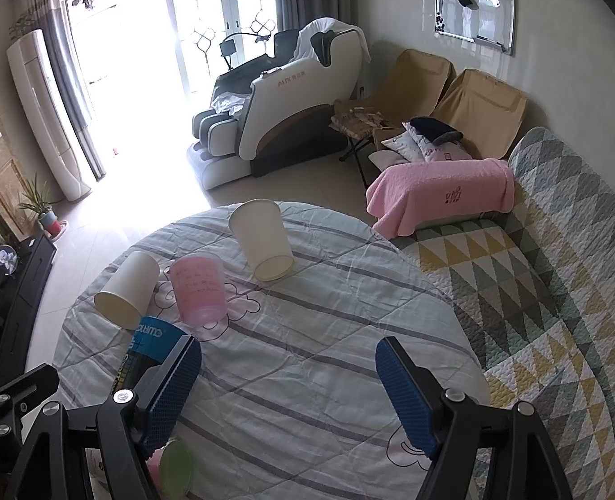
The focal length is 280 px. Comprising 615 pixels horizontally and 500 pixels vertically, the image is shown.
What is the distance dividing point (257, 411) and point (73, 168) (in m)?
2.635

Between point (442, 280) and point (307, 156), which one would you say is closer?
point (442, 280)

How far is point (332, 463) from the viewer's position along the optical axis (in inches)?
7.89

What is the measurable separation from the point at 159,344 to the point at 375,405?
0.223 meters

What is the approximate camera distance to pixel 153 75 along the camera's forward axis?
2030 mm

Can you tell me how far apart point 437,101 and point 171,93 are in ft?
7.799

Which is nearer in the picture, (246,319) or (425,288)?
(246,319)

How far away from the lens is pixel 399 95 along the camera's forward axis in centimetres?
158.0

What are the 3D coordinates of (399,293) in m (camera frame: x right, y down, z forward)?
(0.116, 0.053, 0.335)

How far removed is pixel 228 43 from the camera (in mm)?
1547

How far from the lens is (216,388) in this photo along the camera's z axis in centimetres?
25.3

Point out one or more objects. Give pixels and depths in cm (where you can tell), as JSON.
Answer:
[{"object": "triangle-pattern cover", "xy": [561, 276]}, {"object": "massage chair", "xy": [283, 110], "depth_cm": 152.7}, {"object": "pink blanket", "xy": [440, 193], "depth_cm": 80.5}, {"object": "pink translucent cup", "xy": [199, 287], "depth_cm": 28.5}]

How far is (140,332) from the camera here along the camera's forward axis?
23.3 centimetres

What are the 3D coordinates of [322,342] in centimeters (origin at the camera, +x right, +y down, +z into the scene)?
(1.8, 10.1, 29.2)

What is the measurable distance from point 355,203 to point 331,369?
1.432 metres

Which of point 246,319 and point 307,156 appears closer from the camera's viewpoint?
point 246,319

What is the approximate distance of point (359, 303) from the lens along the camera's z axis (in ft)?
1.066

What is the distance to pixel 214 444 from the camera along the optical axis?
0.211m
